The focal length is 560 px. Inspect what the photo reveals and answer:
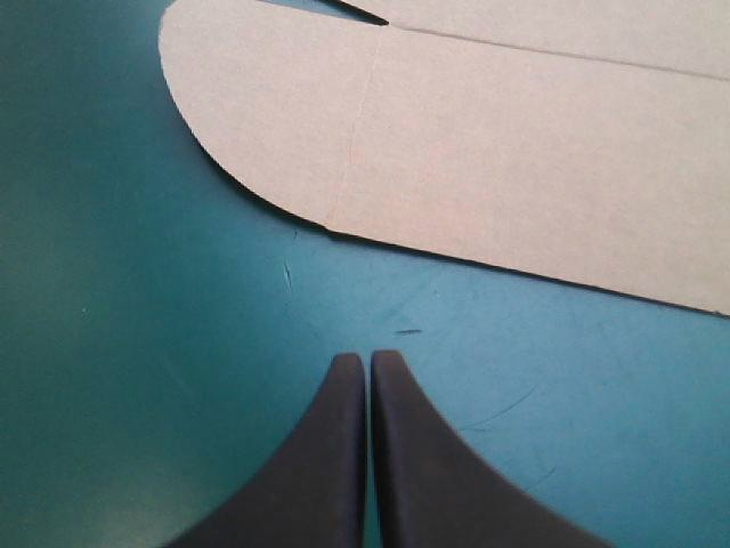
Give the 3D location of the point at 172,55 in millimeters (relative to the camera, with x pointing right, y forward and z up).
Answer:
(-83, 251, 84)

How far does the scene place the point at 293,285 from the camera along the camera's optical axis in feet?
0.708

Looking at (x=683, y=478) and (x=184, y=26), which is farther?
(x=184, y=26)

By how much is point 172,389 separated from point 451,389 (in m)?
0.100

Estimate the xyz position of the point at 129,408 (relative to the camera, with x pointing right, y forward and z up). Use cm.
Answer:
(-8.3, 20.4, -5.8)

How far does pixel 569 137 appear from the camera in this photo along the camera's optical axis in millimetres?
227

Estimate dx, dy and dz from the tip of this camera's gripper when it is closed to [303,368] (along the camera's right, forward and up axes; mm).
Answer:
(-22, 86, -13)

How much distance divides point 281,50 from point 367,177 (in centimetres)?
7.3

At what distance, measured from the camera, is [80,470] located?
0.651 feet

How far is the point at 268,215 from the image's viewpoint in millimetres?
226

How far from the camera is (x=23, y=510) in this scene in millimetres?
195

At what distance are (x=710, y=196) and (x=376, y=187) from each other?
0.413 feet

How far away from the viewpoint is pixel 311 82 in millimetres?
242

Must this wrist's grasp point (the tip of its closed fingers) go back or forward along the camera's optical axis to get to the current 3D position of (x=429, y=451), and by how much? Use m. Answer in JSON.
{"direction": "back", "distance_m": 0.041}

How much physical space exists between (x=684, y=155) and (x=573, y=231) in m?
0.055

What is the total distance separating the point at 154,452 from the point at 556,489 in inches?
5.41

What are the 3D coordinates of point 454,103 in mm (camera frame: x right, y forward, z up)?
(39, 235, 59)

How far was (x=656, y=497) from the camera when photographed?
187mm

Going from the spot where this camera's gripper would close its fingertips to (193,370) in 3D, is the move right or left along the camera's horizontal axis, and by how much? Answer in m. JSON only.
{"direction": "left", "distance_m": 0.063}

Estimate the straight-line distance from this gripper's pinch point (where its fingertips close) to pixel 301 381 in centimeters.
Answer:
8.9

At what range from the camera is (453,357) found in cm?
20.4

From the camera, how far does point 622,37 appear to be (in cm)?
24.2

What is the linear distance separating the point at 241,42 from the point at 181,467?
17.5cm
